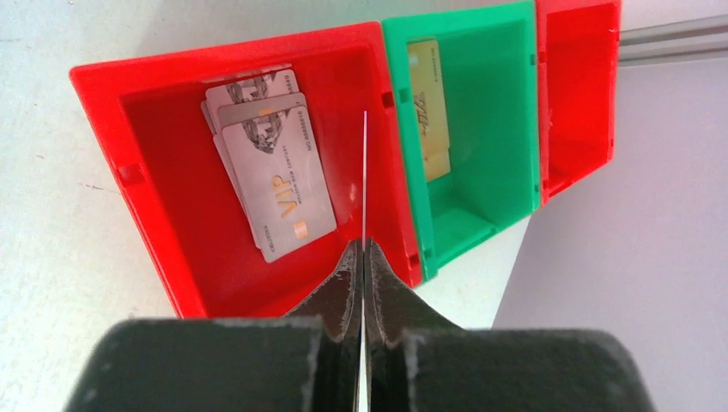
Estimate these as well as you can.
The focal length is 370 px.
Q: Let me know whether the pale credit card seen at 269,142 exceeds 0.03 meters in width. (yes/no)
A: Yes
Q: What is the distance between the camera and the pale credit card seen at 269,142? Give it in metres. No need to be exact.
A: ~0.22 meters
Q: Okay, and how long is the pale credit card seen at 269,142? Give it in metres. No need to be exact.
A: ~0.08 meters
